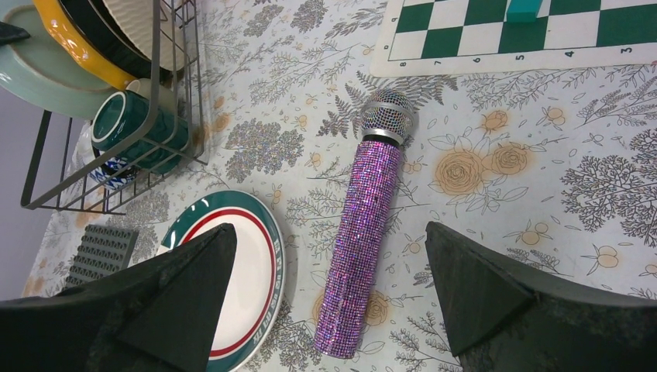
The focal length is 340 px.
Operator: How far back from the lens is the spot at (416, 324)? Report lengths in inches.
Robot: 10.7 inches or so.
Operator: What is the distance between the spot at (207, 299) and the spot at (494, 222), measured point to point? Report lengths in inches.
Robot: 9.2 inches or so.
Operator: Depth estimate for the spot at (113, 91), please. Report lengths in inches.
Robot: Its depth is about 19.2 inches.
